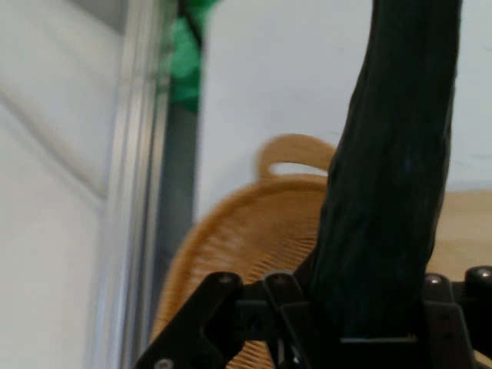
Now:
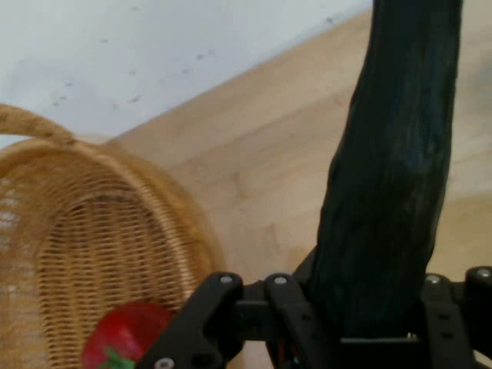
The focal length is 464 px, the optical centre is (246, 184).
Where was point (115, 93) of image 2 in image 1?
hidden
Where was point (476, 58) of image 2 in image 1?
out of view
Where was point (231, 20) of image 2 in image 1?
out of view
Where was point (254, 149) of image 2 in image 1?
out of view
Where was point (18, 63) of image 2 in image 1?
[292, 97]
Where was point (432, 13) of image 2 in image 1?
on the gripper
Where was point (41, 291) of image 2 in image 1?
hidden
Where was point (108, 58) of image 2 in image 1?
hidden
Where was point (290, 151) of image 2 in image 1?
out of view
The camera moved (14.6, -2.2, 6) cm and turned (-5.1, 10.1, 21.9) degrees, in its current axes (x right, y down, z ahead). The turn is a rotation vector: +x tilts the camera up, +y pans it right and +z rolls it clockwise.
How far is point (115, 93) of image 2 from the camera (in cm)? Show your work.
Match in image 1: hidden, so can't triangulate
Estimated depth ≈ 43.9 cm
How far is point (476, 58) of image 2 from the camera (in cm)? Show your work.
Match in image 1: out of view, so can't triangulate
Estimated depth ≈ 30.0 cm
